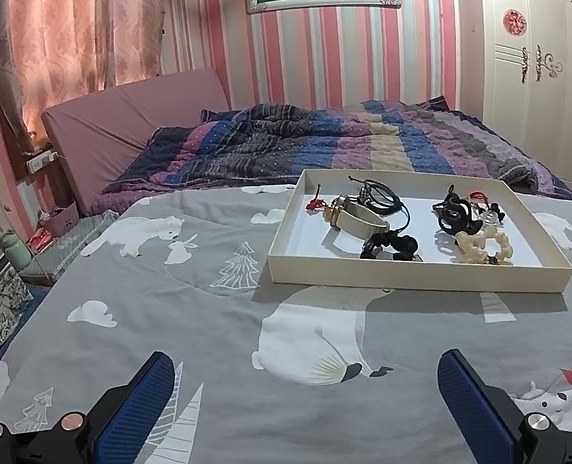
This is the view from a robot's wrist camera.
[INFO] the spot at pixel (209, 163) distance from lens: 143.3 centimetres.
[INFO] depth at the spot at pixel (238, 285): 32.4 centimetres.
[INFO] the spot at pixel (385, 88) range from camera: 263.3 centimetres.
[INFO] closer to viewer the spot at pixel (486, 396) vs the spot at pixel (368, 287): The spot at pixel (486, 396).
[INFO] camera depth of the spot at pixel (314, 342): 25.1 centimetres.
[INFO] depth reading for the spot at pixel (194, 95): 238.1 centimetres.
